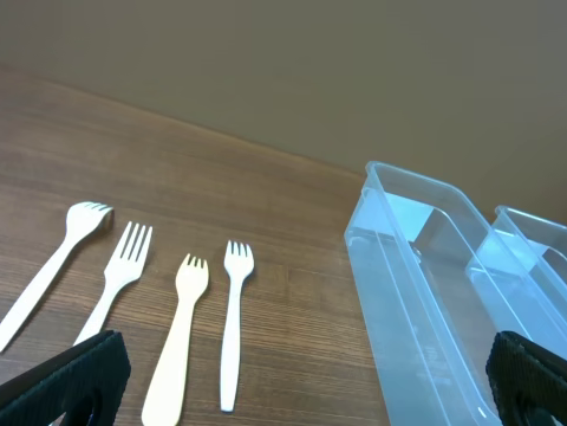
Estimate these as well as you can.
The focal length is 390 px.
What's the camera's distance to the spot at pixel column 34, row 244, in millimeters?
The camera is 317 mm from the spot at pixel column 34, row 244.
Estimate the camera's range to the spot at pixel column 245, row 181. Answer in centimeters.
50.5 cm, roughly.
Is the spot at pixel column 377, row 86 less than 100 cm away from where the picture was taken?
yes
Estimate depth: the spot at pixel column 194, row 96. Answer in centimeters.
That's 58.2 cm.
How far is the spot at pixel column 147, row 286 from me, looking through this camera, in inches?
12.4 in, roughly.
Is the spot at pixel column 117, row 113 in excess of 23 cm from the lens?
yes
